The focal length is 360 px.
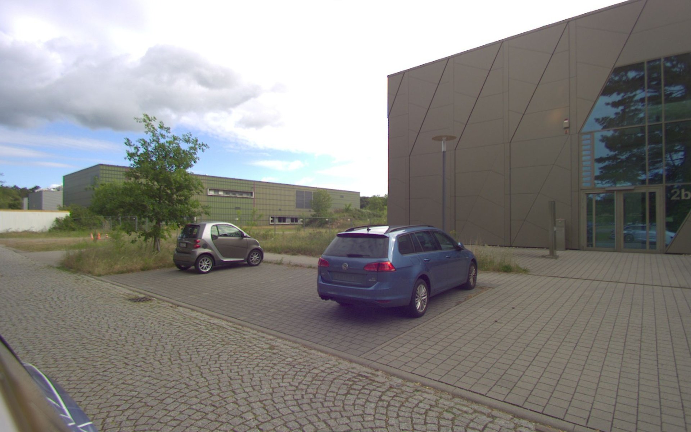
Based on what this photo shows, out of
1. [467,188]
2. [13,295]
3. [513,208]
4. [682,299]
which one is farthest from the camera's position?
[467,188]

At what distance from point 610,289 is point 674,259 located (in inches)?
265

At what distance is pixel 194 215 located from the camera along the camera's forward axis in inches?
595

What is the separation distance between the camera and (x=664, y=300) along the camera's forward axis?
676 cm

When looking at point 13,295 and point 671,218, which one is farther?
point 671,218

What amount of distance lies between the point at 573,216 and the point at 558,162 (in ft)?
7.86

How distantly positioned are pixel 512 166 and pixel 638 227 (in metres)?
5.38

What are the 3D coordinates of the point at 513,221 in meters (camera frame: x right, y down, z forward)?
(8.21, 0.33, 17.04)

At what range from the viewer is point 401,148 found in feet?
69.4

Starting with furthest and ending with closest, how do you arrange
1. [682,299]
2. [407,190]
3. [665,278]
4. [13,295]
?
[407,190], [665,278], [13,295], [682,299]

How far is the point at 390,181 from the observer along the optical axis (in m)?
21.6

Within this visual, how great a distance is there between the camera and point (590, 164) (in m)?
15.1

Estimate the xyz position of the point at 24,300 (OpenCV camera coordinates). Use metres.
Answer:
(-6.38, 1.68, 7.26)

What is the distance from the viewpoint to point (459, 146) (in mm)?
18815

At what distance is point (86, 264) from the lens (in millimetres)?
11718

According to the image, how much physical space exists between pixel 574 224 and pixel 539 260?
4.13 m

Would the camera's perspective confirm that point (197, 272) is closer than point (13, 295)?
No

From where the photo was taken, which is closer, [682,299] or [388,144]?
[682,299]

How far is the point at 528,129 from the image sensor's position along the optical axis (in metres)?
16.6

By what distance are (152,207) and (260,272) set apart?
187 inches

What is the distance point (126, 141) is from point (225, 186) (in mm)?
62220

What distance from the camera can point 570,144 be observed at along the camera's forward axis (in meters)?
15.6

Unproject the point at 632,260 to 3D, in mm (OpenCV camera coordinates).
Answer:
(9733, 1492, 11936)
